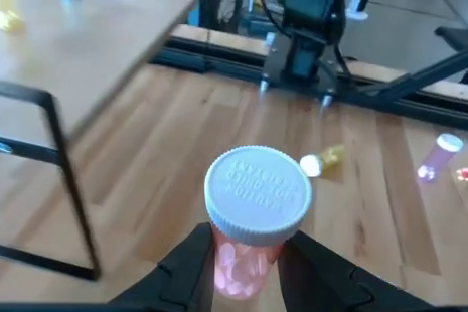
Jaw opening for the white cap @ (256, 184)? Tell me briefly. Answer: 2.6 cm or so.
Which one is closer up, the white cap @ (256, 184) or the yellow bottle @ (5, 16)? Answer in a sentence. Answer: The white cap is in front.
